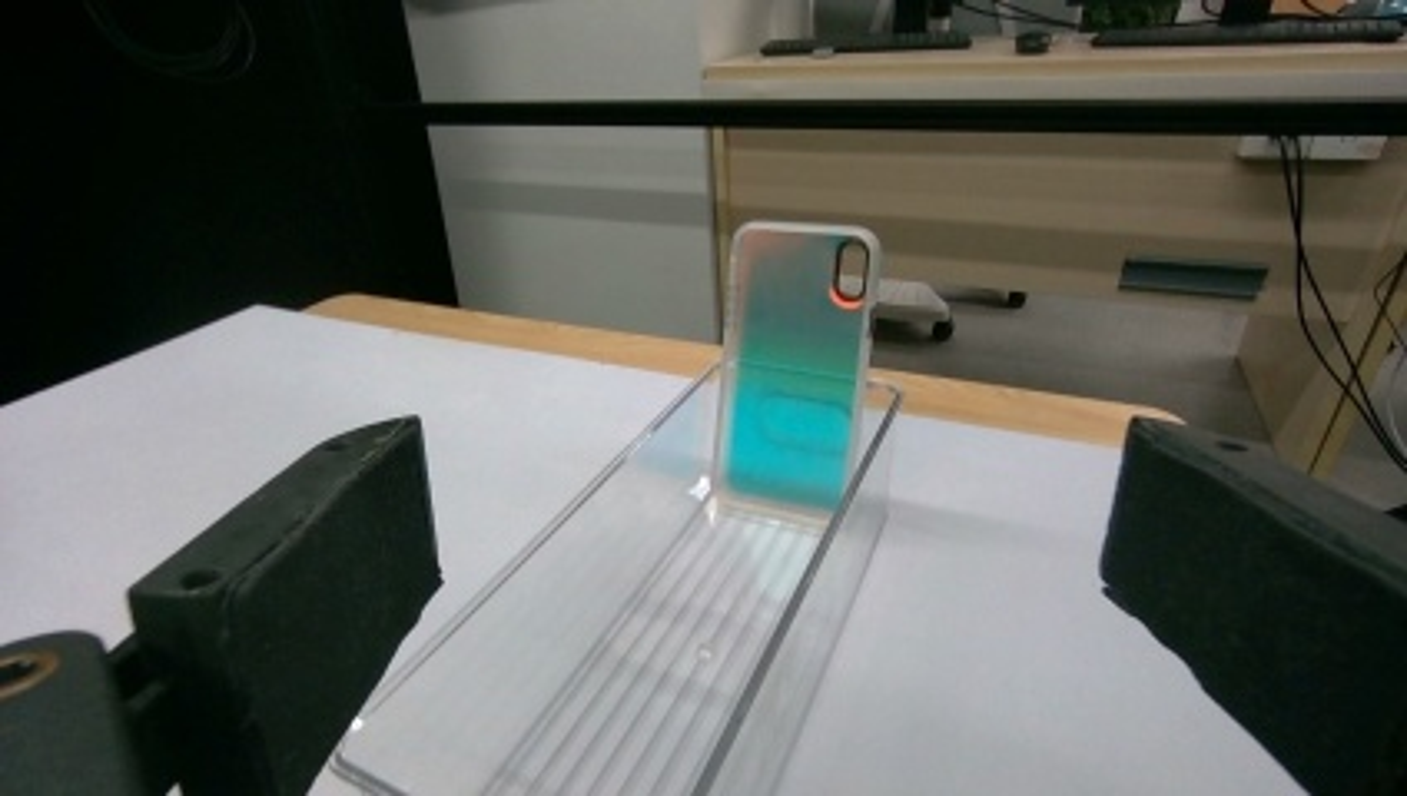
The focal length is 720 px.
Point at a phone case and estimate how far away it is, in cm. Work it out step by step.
Location: (804, 290)
Edge pixels: (785, 504), (808, 226)
Size in pixels = √((808 - 785)² + (504 - 226)²) = 279 px
True size ≈ 14.0 cm
Distance from the camera = focal length · true size / size in pixels = 720 · 14.0 / 279 = 36.1 cm
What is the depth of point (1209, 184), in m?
1.198
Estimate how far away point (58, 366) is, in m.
1.241
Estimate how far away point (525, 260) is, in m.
1.877
